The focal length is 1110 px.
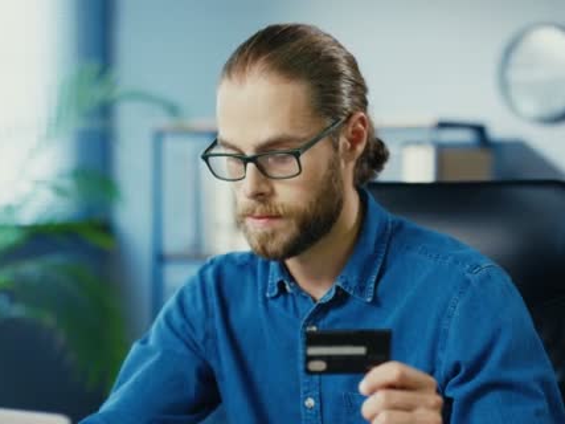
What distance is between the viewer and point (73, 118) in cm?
300

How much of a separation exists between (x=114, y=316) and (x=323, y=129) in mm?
2051

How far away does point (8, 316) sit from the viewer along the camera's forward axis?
11.2 feet

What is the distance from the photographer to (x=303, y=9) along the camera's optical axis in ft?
12.6

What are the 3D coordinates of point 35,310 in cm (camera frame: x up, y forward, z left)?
(-28, 316, 71)

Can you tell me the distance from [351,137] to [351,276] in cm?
19

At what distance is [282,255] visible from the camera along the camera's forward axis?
1.31 m

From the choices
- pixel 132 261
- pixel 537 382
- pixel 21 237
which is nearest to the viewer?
pixel 537 382

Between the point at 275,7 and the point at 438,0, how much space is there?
586mm

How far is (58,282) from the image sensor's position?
345 centimetres

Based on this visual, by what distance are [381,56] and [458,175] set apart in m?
0.62

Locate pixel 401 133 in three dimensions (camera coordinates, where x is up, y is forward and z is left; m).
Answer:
(0.25, 3.53, -0.38)

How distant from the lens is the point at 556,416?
1.21 metres

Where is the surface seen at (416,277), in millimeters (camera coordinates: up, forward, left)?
(-79, 1329, -160)

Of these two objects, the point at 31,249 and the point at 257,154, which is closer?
the point at 257,154

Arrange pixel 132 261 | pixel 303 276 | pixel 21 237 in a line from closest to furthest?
pixel 303 276 < pixel 21 237 < pixel 132 261

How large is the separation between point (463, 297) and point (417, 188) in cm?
37

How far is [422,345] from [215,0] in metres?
2.81

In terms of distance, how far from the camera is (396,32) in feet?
12.1

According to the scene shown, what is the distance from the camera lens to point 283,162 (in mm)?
1299

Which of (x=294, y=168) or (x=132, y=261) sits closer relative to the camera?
(x=294, y=168)

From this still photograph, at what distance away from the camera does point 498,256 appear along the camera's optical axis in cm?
154
